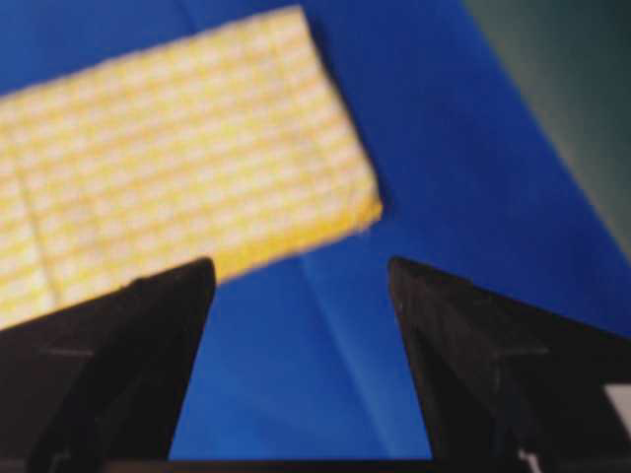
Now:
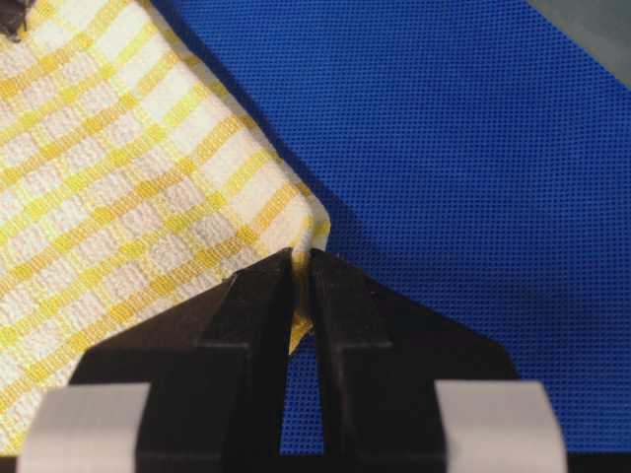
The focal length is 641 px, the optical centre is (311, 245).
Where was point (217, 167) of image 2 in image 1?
[327, 137]
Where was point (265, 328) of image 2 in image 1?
on the gripper
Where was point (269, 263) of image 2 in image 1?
on the gripper
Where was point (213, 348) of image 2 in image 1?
on the gripper
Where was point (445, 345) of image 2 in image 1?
on the gripper
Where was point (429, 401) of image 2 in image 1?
on the gripper
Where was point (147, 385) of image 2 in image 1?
on the gripper
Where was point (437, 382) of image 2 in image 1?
on the gripper
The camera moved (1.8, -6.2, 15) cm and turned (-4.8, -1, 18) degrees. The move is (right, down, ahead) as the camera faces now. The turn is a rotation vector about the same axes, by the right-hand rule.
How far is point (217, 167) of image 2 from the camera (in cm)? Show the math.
Match in image 1: (327, 137)
Lens distortion: small
With the camera's turn undone = (327, 137) rotated by (4.8, 1, -18) degrees = (295, 80)
Parallax in y = 80 - 167 = -87 px
Pixels from centre = 80 - 245 = -165 px
Depth = (focal length × move down - pixels from centre × move ahead) / parallax = (641 × (-6.2) - (-165) × 15) / (-87) = (-3974.2 - (-2475)) / (-87) = -1499.2 / (-87) = 17.2 cm
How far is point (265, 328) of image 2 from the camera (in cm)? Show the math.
Match in image 1: it moves with the camera, so can't triangulate
Depth ≈ 9.8 cm
